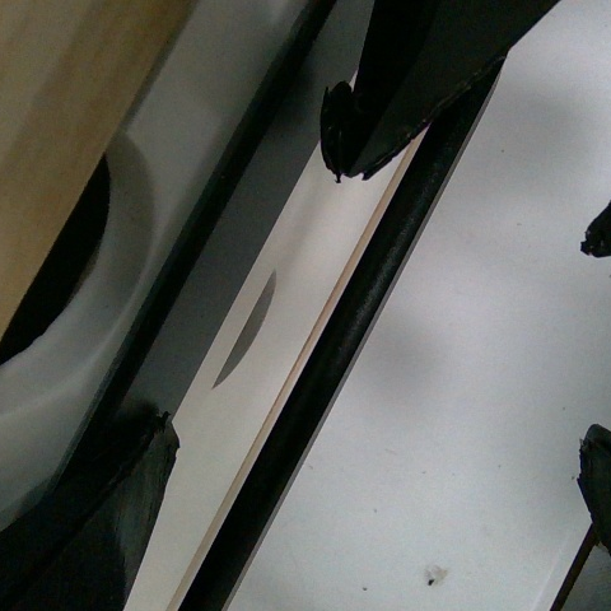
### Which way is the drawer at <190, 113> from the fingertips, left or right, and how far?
Left: 2.8 centimeters.

